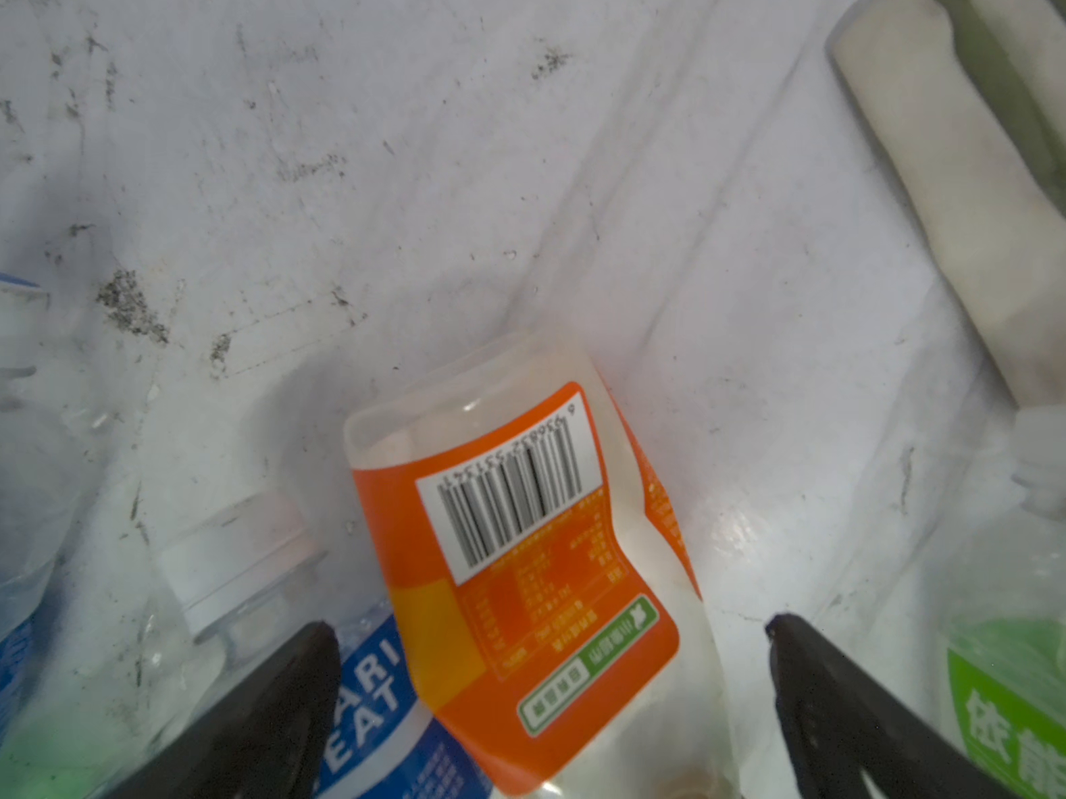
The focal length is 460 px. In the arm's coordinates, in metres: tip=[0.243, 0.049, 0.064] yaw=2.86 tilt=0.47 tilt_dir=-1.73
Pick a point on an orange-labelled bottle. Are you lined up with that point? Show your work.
Orange-labelled bottle: at (511, 550)
Where the gripper would land: (547, 609)
Gap right in the picture: about -0.008 m
Gap up in the picture: about 0.016 m
Picture right, in the arm's axes = (cos(yaw), sin(yaw)) = (cos(2.86), sin(2.86)) = (-0.961, 0.278)
Picture up, in the arm's axes = (-sin(yaw), cos(yaw)) = (-0.278, -0.961)
Move = gap right * picture right + gap up * picture up = -0.008 * (-0.961, 0.278) + 0.016 * (-0.278, -0.961) = (0.003, -0.018) m
Target = tip + move = (0.243, 0.049) + (0.003, -0.018) = (0.246, 0.031) m
Distance to move = sqrt(0.003^2 + (-0.018)^2) = 0.018 m
Lined up (within 0.02 m)? 0.018 < 0.02, so yes
